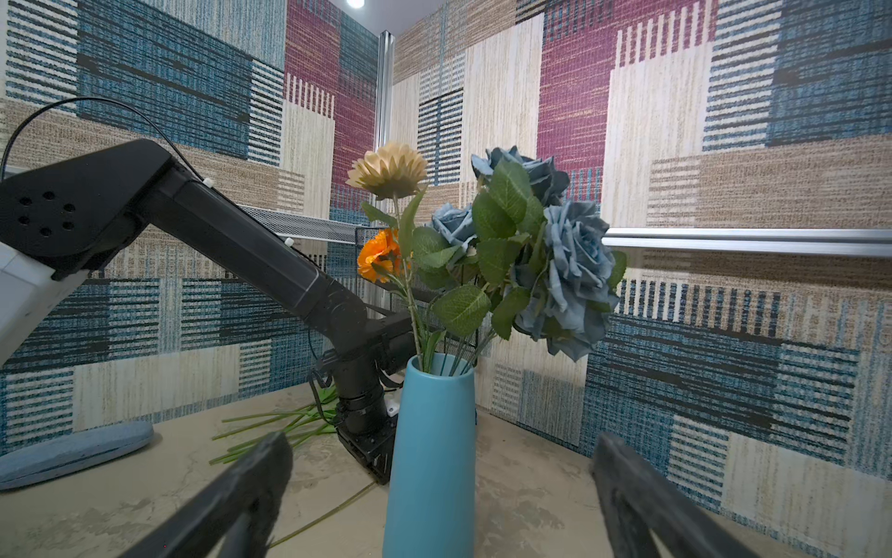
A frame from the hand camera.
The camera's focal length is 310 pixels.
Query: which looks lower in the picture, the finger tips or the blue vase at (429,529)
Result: the blue vase at (429,529)
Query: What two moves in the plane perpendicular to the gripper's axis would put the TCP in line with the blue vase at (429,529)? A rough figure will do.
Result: 1 centimetre left, 25 centimetres down
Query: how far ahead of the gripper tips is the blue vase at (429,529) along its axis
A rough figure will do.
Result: ~10 centimetres
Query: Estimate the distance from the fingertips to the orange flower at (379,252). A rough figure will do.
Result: ~30 centimetres
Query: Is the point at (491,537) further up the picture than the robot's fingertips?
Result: no
